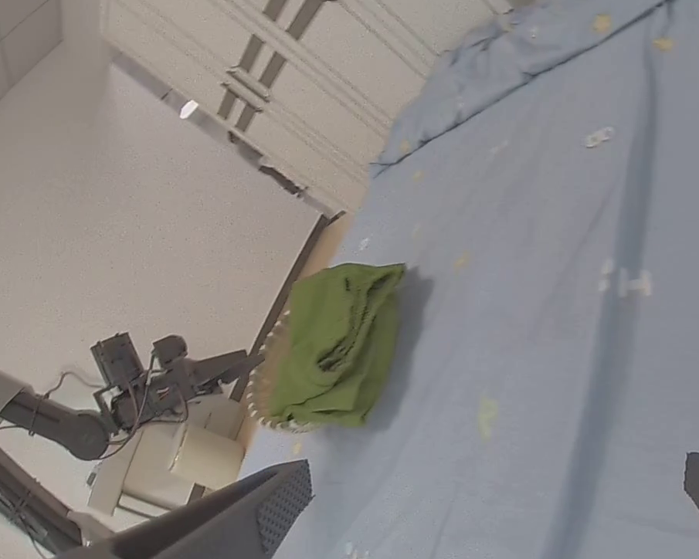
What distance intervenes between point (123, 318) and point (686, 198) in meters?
3.545

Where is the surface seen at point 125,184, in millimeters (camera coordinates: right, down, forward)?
(-1884, -749, 3266)

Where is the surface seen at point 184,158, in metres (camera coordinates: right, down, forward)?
(-1.477, -1.020, 3.515)

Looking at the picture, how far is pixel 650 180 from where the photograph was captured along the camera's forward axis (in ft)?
0.990

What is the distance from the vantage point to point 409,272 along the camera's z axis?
648mm

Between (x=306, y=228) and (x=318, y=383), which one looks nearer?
(x=318, y=383)

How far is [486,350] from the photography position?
0.392 m

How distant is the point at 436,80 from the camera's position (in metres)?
1.021

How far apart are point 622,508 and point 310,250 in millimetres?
3831

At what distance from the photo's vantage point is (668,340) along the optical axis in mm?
221

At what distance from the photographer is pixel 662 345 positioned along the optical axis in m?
0.224

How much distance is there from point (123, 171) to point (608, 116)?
368.3 cm

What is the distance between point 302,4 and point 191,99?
105.5cm

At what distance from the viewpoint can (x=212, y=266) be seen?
3.513 meters

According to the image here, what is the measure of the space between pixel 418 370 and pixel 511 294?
0.505 feet

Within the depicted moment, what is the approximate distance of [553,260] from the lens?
0.372 meters

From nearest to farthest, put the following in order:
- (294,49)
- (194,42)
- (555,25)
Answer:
1. (555,25)
2. (294,49)
3. (194,42)

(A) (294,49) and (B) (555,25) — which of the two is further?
(A) (294,49)

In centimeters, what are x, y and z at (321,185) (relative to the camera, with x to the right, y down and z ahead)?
(-17.5, -54.3, 238.5)

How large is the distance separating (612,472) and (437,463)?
0.188m

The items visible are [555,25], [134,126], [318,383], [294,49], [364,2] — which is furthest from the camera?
[134,126]

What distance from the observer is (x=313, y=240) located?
3993 millimetres

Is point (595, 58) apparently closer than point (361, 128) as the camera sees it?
Yes
